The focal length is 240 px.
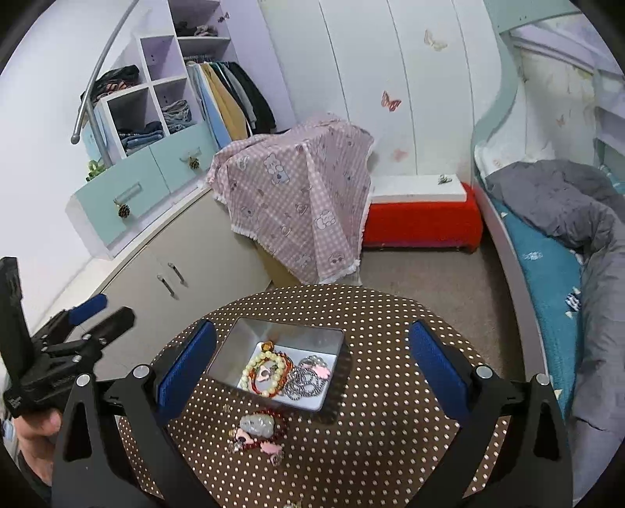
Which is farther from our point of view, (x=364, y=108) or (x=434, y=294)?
(x=364, y=108)

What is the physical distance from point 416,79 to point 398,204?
0.77 metres

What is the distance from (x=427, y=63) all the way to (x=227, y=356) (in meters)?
1.57

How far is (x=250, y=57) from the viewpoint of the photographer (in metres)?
1.11

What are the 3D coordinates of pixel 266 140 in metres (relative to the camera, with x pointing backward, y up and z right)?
(-1.109, 0.575, -0.224)

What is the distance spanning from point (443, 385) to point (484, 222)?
148.3 centimetres

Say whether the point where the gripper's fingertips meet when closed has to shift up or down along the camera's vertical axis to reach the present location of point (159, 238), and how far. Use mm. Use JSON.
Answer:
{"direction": "up", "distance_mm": 94}

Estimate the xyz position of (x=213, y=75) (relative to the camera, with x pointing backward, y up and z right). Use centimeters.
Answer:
(-91.2, 92.3, -50.4)

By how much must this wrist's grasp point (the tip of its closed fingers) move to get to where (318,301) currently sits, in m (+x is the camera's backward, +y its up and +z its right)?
(-0.250, -0.037, 0.010)

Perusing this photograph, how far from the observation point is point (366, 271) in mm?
1401

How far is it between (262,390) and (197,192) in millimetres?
918

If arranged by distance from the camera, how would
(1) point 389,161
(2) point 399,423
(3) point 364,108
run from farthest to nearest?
(1) point 389,161 → (3) point 364,108 → (2) point 399,423

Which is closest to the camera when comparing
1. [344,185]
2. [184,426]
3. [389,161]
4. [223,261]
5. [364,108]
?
[184,426]

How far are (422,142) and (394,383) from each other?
1441 millimetres

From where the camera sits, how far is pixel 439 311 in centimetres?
104.8

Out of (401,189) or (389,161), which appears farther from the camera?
(389,161)

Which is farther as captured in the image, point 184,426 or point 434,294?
point 434,294

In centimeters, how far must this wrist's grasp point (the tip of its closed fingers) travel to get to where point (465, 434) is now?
9.8

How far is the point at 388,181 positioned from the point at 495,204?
2.244 ft

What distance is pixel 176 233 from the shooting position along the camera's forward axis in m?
0.83

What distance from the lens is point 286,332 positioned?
0.934 ft

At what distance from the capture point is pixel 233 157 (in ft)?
3.26

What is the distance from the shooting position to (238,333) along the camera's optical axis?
0.29 m

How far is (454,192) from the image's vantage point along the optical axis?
1.12 meters

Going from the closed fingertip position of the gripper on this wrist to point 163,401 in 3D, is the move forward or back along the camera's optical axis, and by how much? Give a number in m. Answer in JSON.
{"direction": "back", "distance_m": 0.072}

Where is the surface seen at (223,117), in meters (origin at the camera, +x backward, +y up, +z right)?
(-1.016, 0.690, -0.443)

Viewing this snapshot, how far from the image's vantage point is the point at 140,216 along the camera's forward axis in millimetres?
763
